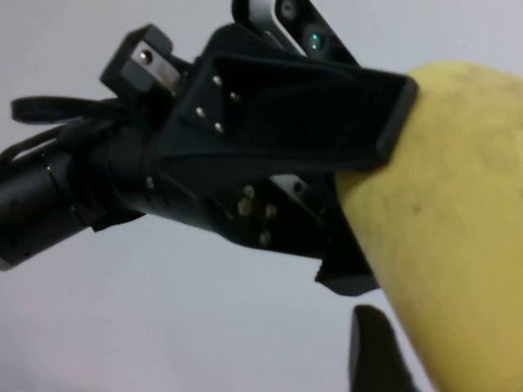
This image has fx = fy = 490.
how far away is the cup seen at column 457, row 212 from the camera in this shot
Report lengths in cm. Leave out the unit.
11.2

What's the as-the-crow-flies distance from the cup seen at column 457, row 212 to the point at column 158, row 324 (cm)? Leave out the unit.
63.0

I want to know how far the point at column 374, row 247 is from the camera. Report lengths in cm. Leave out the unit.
13.8

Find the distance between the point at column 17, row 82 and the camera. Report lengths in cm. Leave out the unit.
61.7

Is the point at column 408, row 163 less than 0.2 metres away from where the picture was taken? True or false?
True

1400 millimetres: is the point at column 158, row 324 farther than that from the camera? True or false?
False

